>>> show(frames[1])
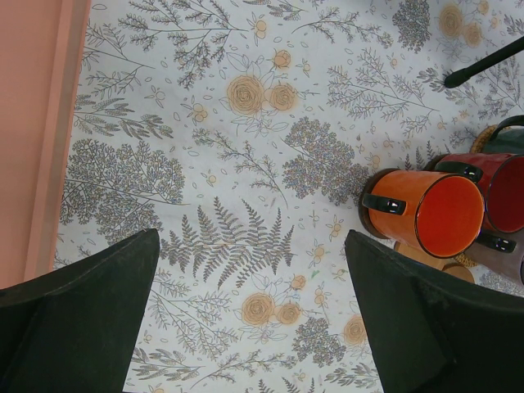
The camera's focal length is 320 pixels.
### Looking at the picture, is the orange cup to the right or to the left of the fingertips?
right

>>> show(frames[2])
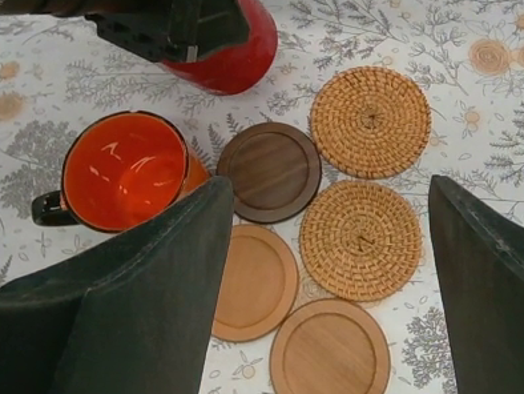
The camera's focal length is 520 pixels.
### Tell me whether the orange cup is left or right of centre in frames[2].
left

